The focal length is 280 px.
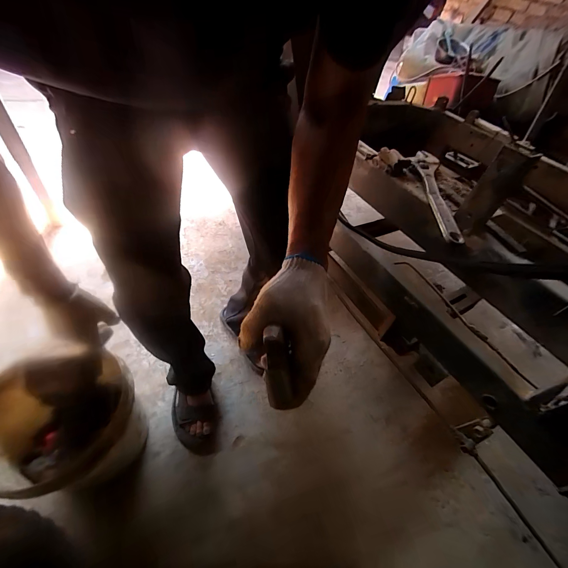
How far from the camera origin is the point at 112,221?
42.0 centimetres

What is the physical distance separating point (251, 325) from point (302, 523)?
0.661m

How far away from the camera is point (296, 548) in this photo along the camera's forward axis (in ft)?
2.107

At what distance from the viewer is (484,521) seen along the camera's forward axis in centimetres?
74.8

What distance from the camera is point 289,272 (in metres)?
0.307

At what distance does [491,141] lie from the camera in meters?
0.917

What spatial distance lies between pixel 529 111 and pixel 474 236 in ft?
5.129

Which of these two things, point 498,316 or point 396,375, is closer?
point 396,375

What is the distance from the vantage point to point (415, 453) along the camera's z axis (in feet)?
2.617

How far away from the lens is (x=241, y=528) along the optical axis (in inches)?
25.80

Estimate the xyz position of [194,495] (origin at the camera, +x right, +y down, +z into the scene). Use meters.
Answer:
(-0.215, 0.511, 0.681)

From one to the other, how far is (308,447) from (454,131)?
1.197 meters

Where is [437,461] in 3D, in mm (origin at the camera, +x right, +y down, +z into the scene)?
(419, 483, 770)

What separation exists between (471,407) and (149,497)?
0.934 meters

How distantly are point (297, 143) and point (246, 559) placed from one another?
2.756 ft

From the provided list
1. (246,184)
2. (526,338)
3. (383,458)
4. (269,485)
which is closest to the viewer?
(246,184)

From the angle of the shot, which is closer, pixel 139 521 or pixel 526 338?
pixel 139 521

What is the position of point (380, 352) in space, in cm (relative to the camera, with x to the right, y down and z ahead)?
(34.0, 24.2, 99.3)

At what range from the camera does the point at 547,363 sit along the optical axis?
3.482 feet

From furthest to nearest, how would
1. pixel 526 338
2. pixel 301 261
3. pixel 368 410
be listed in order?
pixel 526 338 > pixel 368 410 > pixel 301 261

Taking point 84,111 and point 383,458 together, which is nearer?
point 84,111

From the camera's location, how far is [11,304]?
0.937 m

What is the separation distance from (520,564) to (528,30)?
2.608m
